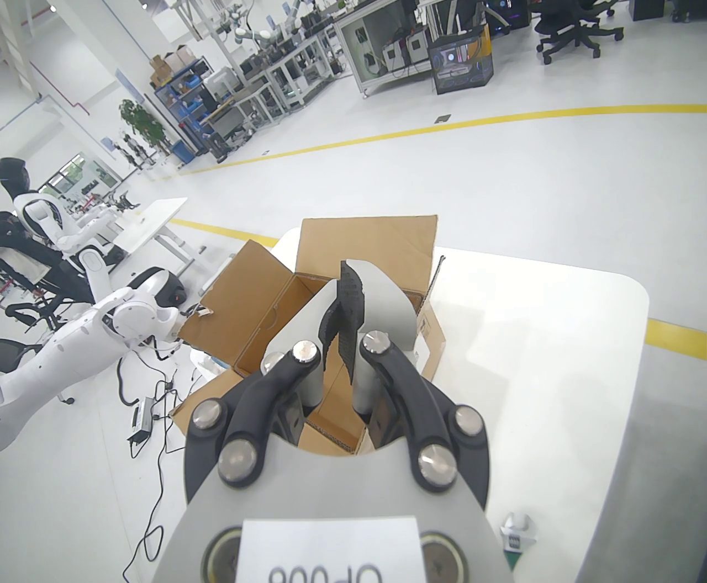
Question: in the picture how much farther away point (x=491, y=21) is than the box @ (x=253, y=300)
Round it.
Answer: 2.2 m

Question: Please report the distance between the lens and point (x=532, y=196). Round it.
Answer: 1.4 m

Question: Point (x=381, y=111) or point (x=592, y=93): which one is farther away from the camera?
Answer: Point (x=381, y=111)

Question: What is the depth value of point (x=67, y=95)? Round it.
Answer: 4.2 m

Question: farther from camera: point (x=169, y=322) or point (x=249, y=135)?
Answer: Point (x=249, y=135)

